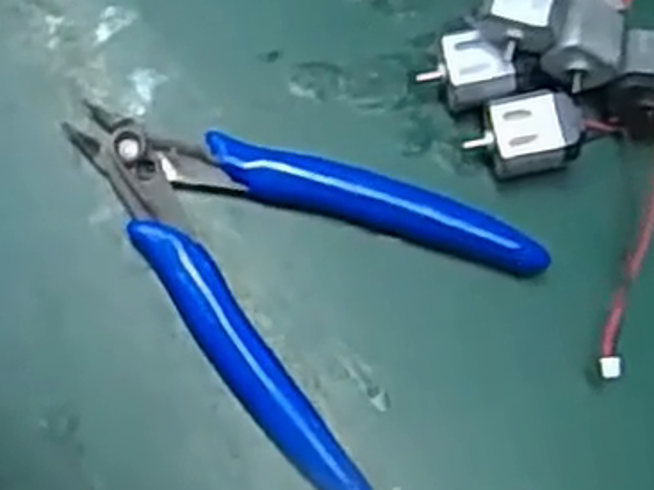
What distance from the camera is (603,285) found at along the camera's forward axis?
0.310m

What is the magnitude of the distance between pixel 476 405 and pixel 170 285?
0.081 m

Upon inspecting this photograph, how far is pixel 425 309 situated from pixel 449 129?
0.048 metres

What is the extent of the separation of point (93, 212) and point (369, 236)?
70mm

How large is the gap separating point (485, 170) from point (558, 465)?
77 mm

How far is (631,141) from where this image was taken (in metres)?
0.321

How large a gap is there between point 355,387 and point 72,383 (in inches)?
2.75

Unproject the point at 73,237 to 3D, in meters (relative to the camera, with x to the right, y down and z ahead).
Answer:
(-0.064, -0.002, 0.303)

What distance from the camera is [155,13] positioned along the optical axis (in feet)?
1.048

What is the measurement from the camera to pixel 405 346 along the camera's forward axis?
1.003 feet

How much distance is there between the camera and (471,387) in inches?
11.96

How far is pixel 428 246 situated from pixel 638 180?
5.9 centimetres

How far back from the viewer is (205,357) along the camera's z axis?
29.8 centimetres

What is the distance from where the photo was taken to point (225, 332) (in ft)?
0.960

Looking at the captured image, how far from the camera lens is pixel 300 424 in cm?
28.9

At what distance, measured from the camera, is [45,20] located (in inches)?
12.44

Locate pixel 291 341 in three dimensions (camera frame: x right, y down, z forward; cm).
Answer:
(-0.9, 2.4, 30.3)

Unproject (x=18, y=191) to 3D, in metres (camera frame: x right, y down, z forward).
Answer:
(-0.079, -0.014, 0.306)
